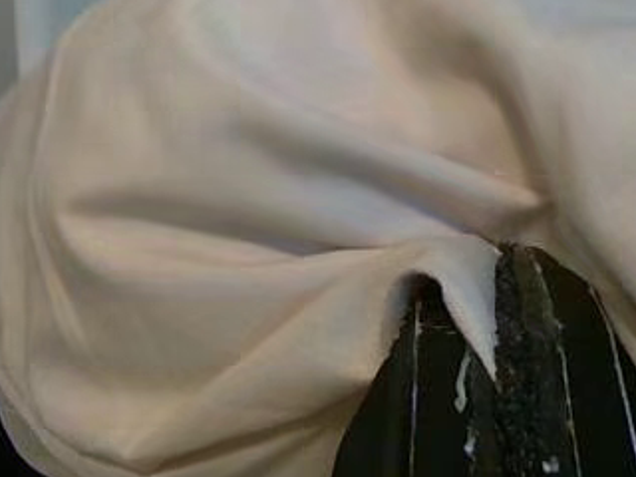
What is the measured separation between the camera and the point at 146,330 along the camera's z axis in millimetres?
131

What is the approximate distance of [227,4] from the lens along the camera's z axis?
139 millimetres

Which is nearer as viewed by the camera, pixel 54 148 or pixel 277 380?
pixel 277 380

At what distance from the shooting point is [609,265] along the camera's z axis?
88mm

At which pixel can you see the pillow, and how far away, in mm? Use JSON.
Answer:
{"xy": [330, 163], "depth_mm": 118}

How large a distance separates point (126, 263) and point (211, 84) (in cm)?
3.2

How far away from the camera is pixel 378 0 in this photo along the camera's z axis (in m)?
0.131

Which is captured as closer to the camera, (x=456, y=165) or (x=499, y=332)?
(x=499, y=332)

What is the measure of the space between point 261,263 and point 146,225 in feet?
0.078

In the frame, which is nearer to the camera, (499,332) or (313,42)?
(499,332)

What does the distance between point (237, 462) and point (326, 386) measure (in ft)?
0.080

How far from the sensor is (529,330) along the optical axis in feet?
0.294

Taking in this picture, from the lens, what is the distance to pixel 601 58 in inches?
3.95

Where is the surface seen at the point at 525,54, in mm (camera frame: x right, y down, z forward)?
(28, -25, 106)

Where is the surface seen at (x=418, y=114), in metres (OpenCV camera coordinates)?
(0.016, -0.019, 0.123)

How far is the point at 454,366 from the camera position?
0.087 meters

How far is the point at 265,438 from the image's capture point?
4.50 inches

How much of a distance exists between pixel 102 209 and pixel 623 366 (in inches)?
3.52
